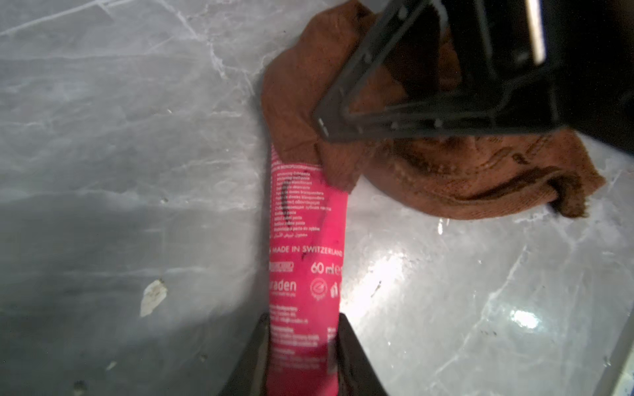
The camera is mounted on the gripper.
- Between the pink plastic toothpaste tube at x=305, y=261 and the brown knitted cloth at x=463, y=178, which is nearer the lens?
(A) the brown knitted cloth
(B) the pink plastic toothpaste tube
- (B)
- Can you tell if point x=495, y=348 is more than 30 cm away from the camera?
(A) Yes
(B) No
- (B)
